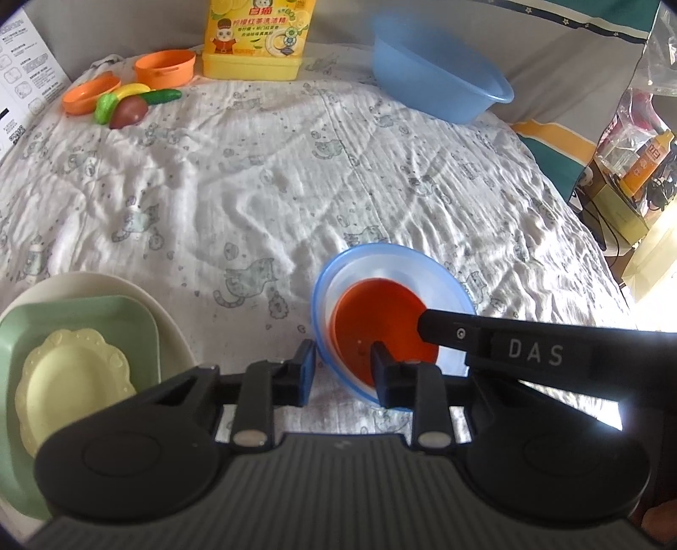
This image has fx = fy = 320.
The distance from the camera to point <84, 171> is 22.1 centimeters.
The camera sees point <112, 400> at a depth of 12.9 centimeters.
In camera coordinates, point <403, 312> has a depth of 17.1 centimeters.
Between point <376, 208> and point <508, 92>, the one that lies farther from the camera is point <508, 92>.
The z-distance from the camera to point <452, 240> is 28.3 centimeters.
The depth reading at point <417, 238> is 27.1 centimeters.
